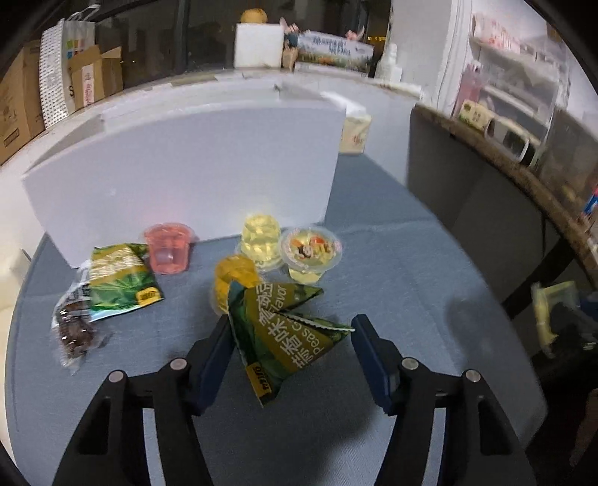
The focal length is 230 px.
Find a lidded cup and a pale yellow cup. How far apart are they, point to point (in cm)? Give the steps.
Lidded cup: pixel (310, 251), depth ≈ 16.6 cm
Pale yellow cup: pixel (260, 239), depth ≈ 17.7 cm
Gap in the image plane ≈ 3.9 cm
Depth gap = 17.7 - 16.6 = 1.1 cm
Distance = √(gap in the image plane² + depth gap²) = √(3.9² + 1.1²) = 4.1 cm
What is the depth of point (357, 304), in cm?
17.5
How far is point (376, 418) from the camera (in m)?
0.116
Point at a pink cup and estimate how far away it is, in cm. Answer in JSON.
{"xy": [168, 249], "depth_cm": 16.7}
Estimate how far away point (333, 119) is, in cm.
14.8
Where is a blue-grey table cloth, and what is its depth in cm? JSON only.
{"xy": [392, 284], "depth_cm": 19.0}
